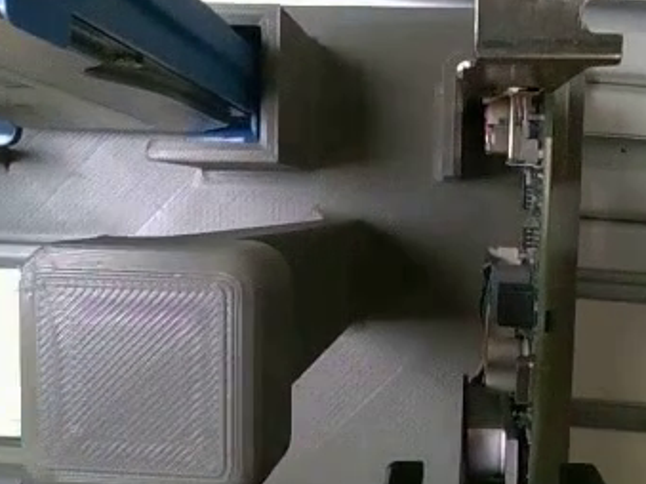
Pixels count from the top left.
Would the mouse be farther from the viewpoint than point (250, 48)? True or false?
not visible
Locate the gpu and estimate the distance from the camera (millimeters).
(538, 380), 138 mm
